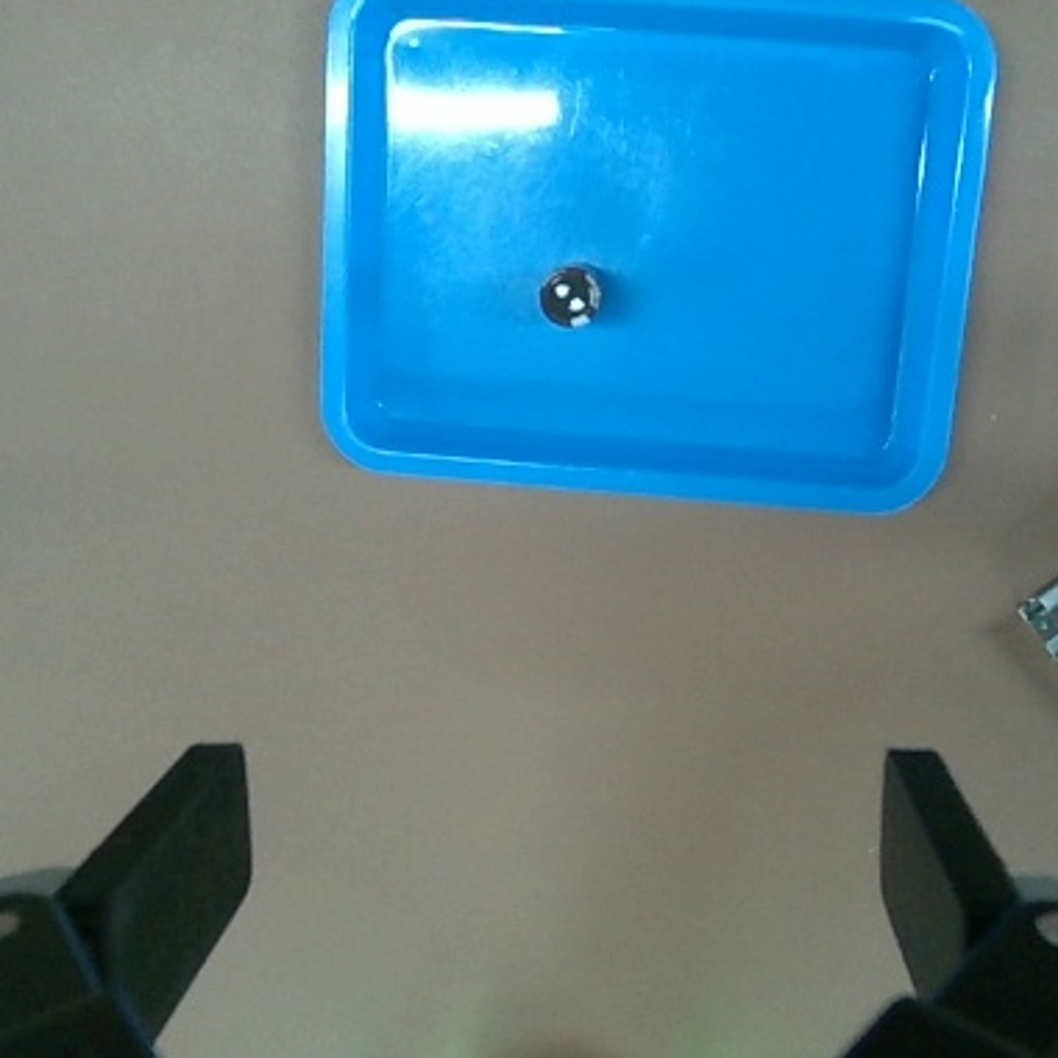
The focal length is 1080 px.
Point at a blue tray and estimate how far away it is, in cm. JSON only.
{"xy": [755, 154], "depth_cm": 56.9}
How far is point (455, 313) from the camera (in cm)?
59.0
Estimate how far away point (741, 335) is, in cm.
58.7
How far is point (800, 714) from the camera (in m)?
0.631
